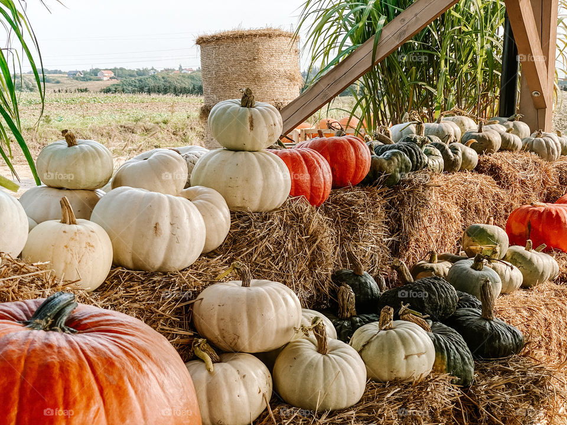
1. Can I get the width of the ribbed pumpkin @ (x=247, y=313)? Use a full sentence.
The true width of the ribbed pumpkin @ (x=247, y=313) is 0.9 feet.
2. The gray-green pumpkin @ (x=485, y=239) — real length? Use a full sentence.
Based on the photo, the length of the gray-green pumpkin @ (x=485, y=239) is estimated at 0.6 feet.
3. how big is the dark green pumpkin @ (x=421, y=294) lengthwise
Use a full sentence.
Physically, the dark green pumpkin @ (x=421, y=294) is about 0.8 feet in length.
